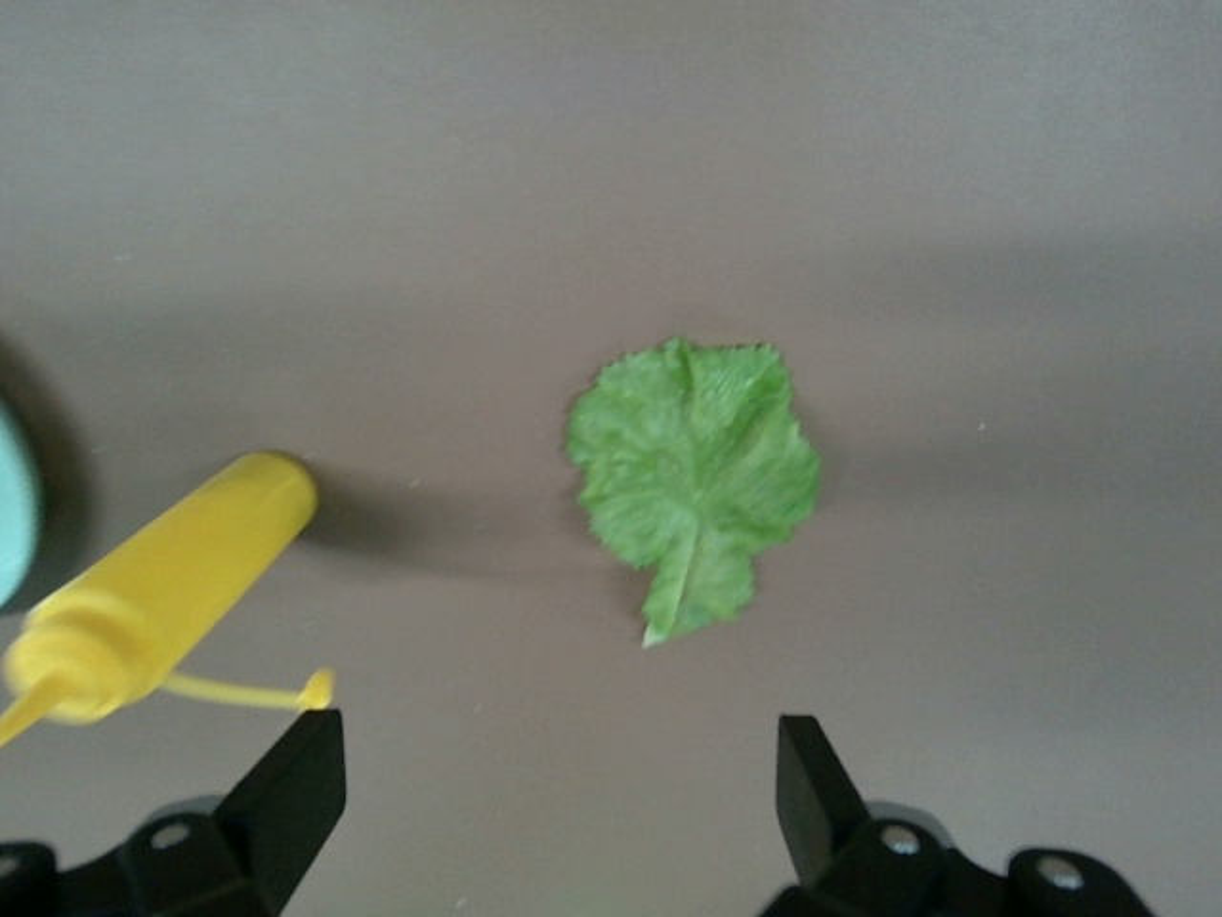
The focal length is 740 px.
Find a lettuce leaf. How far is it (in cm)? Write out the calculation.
Position in the image: (694, 457)
Opposite edges: (590, 519), (806, 442)
Size in the image = √((806 - 590)² + (519 - 442)²) = 229 px
Physical size ≈ 10.6 cm
Distance from the camera = focal length × physical size / size in the image = 740 × 10.6 / 229 = 34.3 cm
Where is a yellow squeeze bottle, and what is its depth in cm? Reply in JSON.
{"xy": [104, 640], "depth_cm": 24.4}
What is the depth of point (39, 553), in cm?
40.1
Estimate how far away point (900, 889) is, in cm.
9.4
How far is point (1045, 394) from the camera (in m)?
0.348
